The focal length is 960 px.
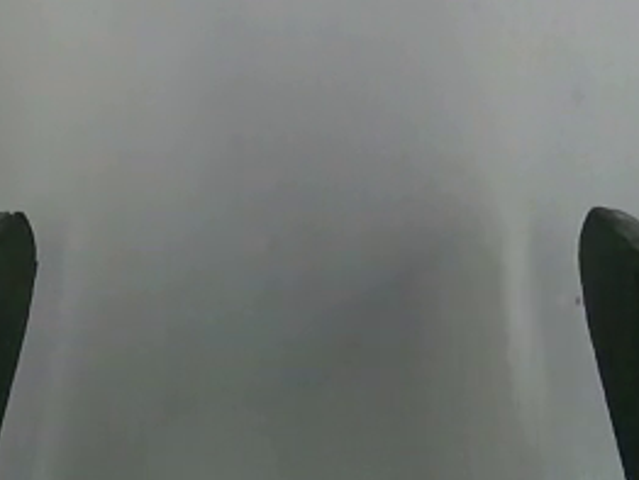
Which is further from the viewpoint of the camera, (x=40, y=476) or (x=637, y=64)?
(x=637, y=64)

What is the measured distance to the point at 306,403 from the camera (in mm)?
172

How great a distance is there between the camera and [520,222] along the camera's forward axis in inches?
7.11

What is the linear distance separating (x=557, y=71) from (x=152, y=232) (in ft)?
0.280

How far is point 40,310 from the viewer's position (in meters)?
0.175

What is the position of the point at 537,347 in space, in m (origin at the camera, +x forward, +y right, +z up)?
(0.175, 0.039, -0.019)

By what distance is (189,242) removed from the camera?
179 millimetres

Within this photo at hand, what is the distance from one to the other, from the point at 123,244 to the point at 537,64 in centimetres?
8.9

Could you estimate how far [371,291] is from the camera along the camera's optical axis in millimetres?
177

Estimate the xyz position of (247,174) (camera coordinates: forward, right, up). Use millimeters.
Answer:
(182, -14, 13)

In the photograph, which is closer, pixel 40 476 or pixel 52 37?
pixel 40 476

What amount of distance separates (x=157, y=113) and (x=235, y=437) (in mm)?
63

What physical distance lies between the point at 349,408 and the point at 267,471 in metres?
0.018

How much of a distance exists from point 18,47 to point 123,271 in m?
0.052

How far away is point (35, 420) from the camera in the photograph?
0.560ft

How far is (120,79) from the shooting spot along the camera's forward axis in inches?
7.36

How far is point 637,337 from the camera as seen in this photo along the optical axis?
0.127 metres

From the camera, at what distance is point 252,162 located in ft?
0.601

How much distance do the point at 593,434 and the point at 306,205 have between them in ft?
0.212

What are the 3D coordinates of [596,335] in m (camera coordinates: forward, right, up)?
(0.146, 0.041, -0.014)
